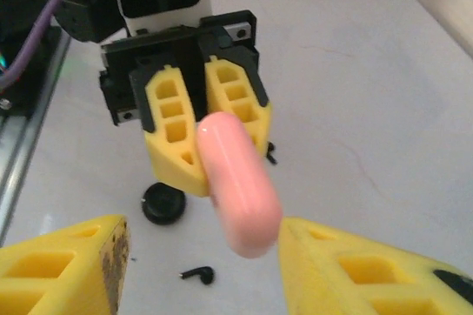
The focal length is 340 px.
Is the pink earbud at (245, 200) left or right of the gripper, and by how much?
right: 1.6 centimetres

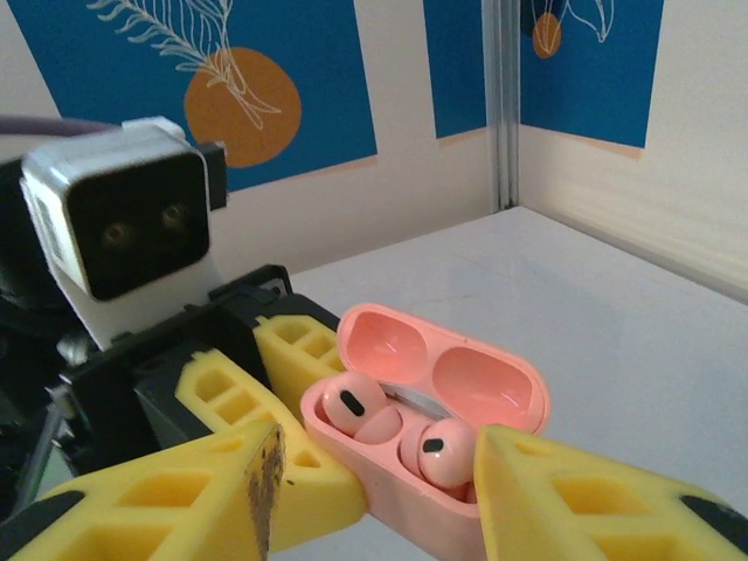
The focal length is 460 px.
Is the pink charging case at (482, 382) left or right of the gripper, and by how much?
right: 2.5 centimetres

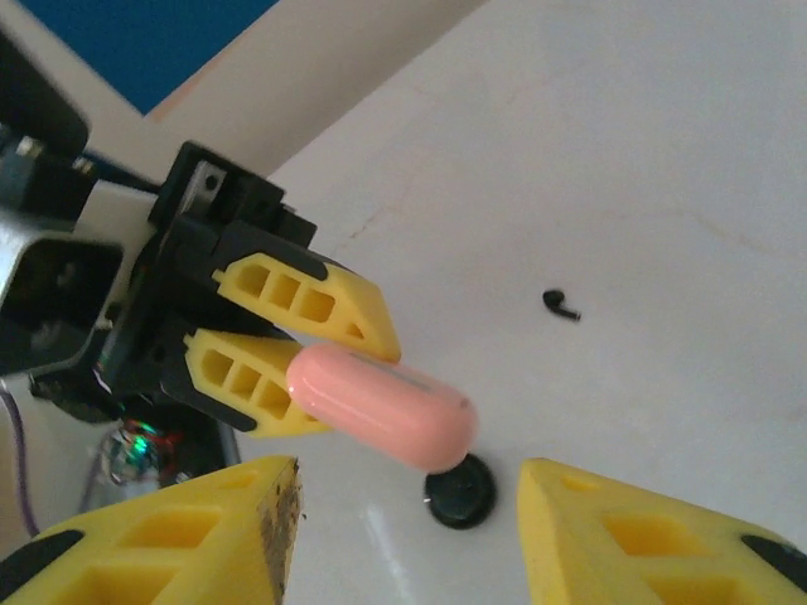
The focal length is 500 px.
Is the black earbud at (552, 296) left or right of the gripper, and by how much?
right: 10.9 centimetres

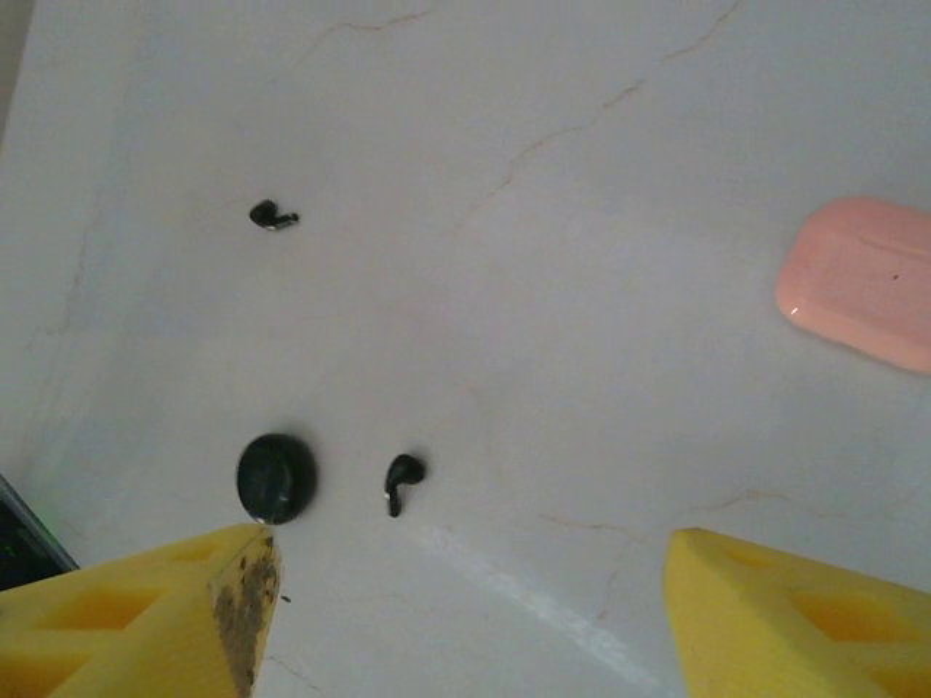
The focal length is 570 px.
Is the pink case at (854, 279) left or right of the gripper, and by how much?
right: 11.8 centimetres

